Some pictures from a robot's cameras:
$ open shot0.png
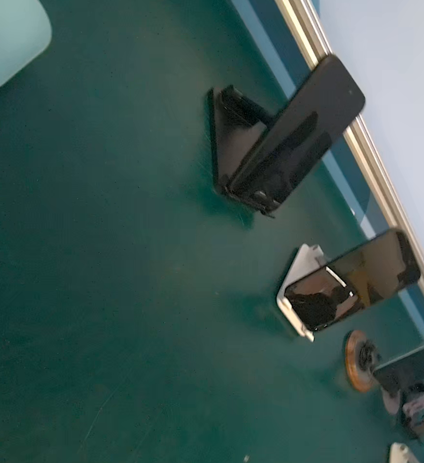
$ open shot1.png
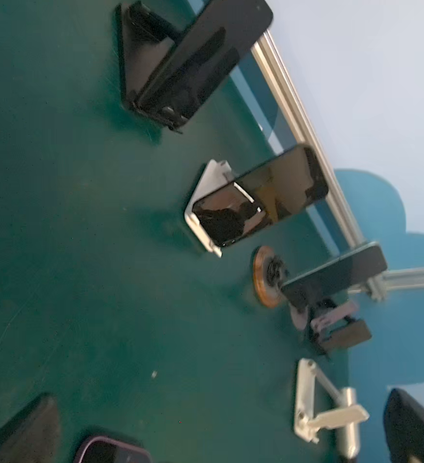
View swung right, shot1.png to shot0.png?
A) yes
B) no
B) no

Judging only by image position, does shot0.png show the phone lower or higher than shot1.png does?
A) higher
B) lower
B) lower

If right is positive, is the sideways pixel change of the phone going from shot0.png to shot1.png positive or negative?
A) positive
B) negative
B) negative

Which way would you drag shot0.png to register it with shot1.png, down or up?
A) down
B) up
B) up

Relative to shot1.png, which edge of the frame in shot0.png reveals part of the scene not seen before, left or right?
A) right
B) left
B) left

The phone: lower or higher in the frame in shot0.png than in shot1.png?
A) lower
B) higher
A) lower

